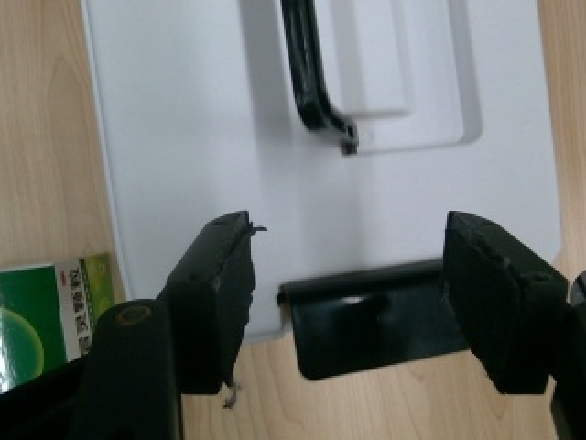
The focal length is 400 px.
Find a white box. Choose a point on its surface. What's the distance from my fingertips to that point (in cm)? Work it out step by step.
Where the fingertips would meet: at (347, 243), depth ≈ 11.2 cm
White box: at (204, 165), depth ≈ 14.1 cm
Ahead = object depth - fingertip depth = 14.1 - 11.2 = 2.9 cm
Right of the fingertips ≈ -4.8 cm
Down from the fingertips ≈ -2.6 cm
Distance = √(ahead² + right² + down²) = √(2.9² + (-4.8)² + (-2.6)²) = 6.2 cm
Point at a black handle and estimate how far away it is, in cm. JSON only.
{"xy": [314, 77], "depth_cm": 11.7}
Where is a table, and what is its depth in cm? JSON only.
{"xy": [2, 110], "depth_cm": 25.9}
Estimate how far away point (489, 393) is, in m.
0.316
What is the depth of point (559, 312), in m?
0.069
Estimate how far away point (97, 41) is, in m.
0.135
